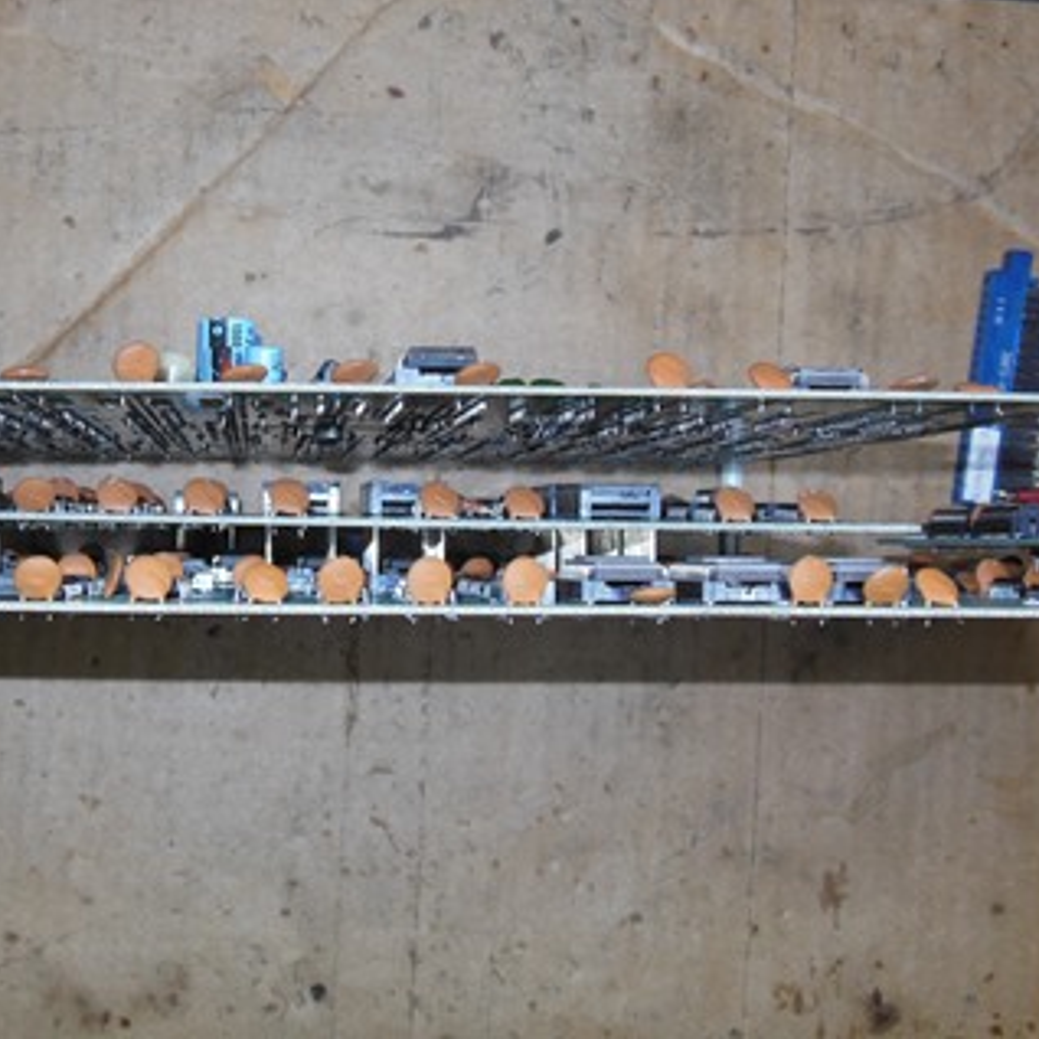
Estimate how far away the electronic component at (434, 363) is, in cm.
36.3
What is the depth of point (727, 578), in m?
0.356
